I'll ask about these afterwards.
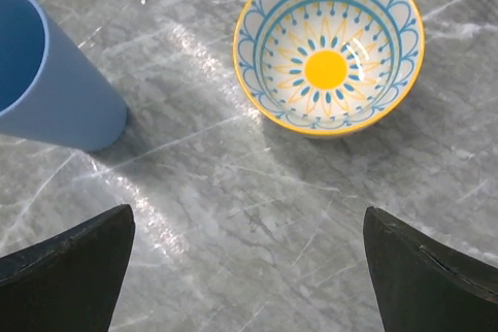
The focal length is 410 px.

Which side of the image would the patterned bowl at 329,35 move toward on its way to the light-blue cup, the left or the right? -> Left
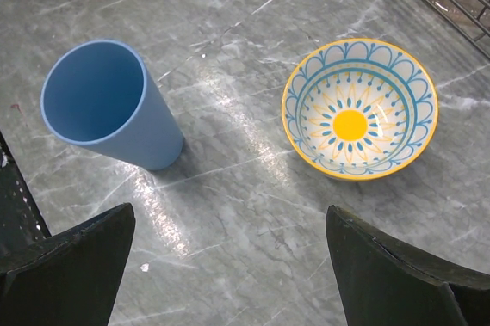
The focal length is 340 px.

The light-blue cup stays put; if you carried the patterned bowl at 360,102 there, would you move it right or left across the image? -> Left
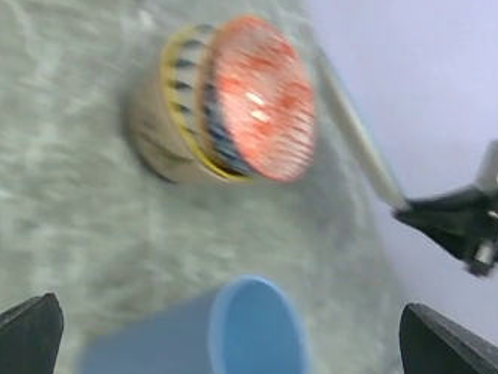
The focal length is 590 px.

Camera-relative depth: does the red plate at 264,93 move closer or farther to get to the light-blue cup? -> Closer
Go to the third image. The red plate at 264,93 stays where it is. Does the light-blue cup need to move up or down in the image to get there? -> Up
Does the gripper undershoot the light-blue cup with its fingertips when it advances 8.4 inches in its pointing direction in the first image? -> No
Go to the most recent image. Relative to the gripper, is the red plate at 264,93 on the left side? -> No
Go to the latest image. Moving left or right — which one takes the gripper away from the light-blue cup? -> Right
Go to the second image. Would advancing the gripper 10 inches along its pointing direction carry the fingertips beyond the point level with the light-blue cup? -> Yes
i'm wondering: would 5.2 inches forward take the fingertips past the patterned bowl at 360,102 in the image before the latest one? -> No
